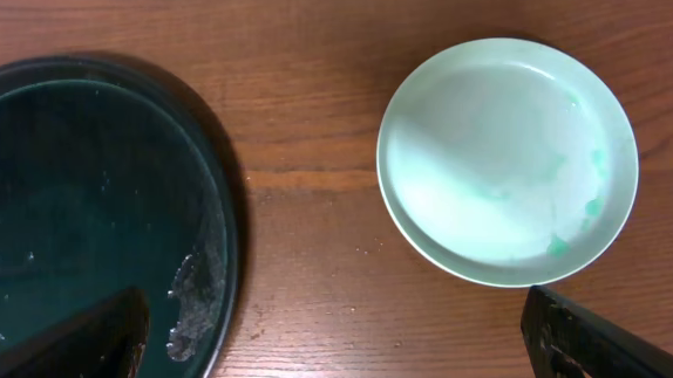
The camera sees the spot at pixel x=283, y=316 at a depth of 30.3 centimeters.
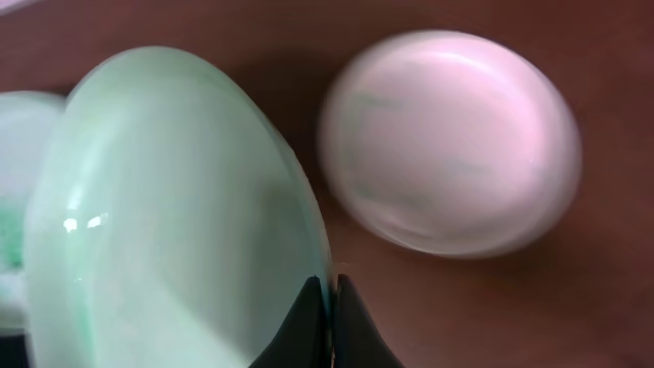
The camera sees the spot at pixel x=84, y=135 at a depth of 14.7 centimeters.
